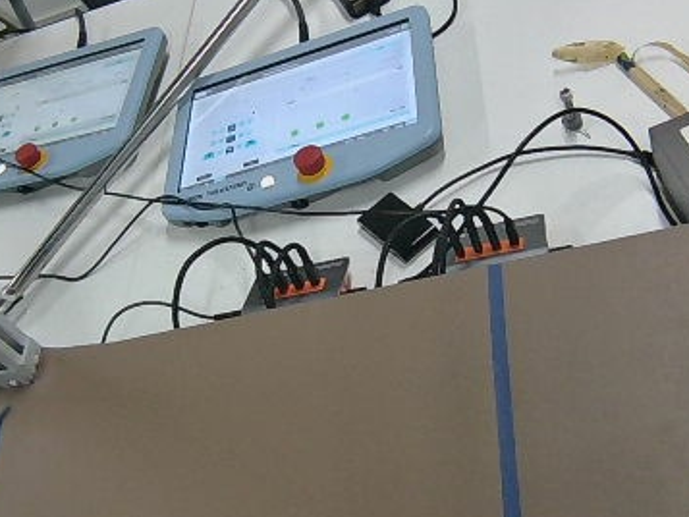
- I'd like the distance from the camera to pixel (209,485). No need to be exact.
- about 593 millimeters
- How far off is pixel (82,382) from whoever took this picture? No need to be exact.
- about 692 millimeters
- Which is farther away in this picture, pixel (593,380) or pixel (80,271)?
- pixel (80,271)
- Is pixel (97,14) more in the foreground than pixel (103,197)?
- nope
